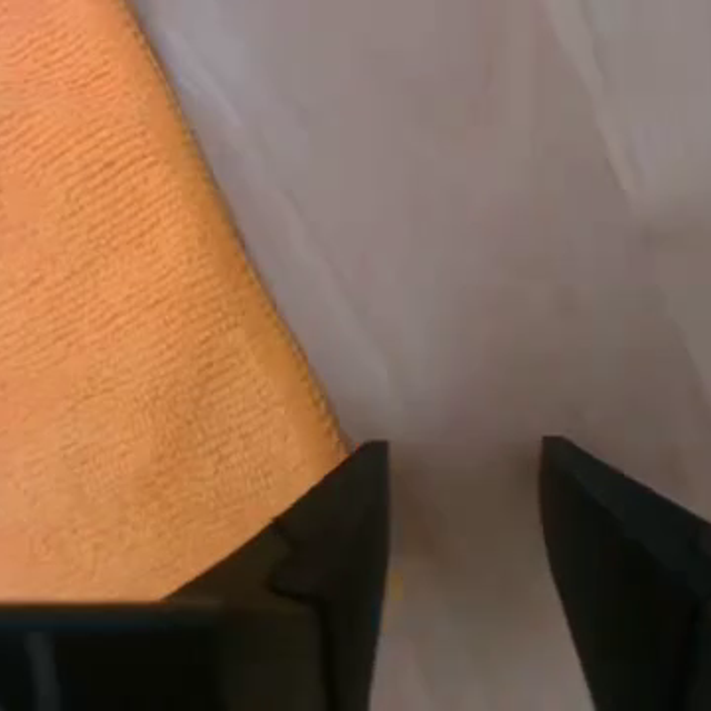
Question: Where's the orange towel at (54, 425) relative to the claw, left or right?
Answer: From what I can see, left.

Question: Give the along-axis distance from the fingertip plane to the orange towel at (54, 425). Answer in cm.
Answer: The orange towel at (54, 425) is 1.5 centimetres ahead.

